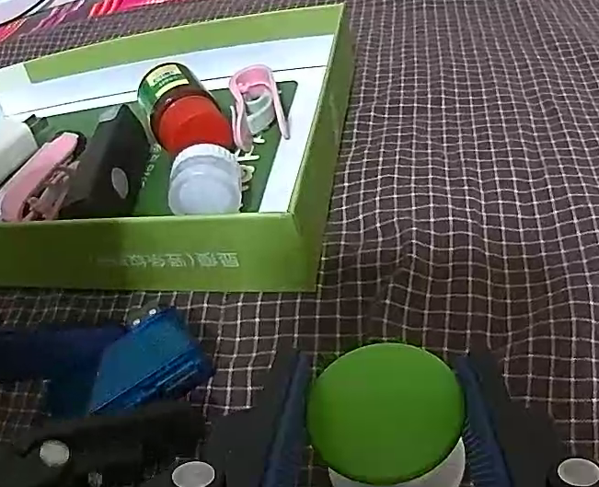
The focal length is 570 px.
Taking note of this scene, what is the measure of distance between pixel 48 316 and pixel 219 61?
159mm

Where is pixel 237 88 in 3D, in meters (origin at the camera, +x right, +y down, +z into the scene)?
(-0.029, -0.070, 0.251)

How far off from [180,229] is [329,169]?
64mm

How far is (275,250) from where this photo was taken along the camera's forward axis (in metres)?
0.171

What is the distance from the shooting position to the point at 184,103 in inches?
8.89

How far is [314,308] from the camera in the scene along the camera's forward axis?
180mm

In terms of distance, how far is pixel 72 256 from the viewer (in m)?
0.191

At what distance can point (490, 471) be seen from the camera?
0.278 ft

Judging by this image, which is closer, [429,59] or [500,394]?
[500,394]

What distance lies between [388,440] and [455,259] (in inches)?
3.40

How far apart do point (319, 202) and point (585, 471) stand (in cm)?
13.2

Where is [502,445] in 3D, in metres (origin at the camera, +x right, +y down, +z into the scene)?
(0.032, 0.034, 0.084)

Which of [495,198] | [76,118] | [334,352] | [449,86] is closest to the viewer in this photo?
[334,352]

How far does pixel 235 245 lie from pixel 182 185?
4.2cm

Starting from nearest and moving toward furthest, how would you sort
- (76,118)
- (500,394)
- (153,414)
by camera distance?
1. (500,394)
2. (153,414)
3. (76,118)

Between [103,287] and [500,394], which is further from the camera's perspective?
[103,287]

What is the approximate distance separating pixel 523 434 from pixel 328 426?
0.041m

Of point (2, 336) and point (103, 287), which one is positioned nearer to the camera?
point (2, 336)

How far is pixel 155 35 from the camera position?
11.14 inches

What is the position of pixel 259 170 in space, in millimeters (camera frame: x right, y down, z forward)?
(-17, -30, 232)

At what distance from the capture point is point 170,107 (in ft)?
0.747

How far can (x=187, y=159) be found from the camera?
0.663ft

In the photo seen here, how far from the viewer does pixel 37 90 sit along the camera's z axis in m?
0.320
